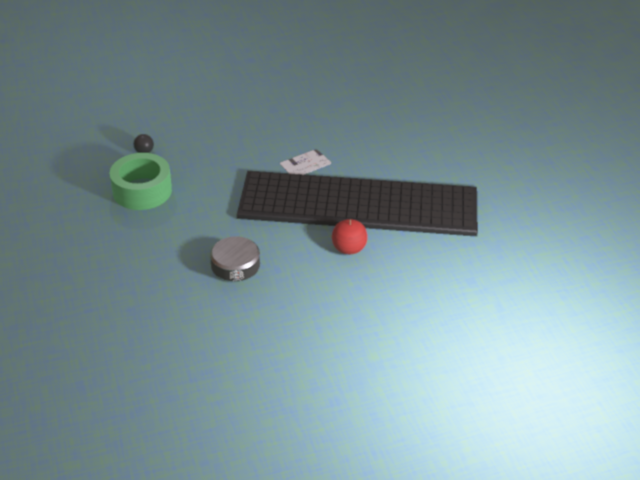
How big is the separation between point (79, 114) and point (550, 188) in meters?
0.952

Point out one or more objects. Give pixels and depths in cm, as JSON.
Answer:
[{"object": "can", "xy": [235, 259], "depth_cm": 181.2}]

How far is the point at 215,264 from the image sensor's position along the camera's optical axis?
1.808 m

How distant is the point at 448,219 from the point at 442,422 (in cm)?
45.0

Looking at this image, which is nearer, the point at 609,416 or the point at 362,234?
the point at 609,416

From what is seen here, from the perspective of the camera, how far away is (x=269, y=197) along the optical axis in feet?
6.446

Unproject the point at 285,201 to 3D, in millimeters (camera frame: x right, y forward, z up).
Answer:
(-63, 1962, 70)

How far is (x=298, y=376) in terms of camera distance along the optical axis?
5.465 feet

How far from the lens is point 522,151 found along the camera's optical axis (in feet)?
6.913

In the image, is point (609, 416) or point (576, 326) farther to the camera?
point (576, 326)

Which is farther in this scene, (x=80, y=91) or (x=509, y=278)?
(x=80, y=91)

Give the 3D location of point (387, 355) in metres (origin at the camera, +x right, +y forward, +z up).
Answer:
(0.107, 1.701, -0.183)

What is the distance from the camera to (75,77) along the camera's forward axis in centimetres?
228.4

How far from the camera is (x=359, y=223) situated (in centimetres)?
185.8

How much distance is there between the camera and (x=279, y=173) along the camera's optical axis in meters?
2.023

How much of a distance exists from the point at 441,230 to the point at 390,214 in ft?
0.319

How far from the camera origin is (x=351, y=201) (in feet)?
6.427

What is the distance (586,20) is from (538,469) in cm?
130.3
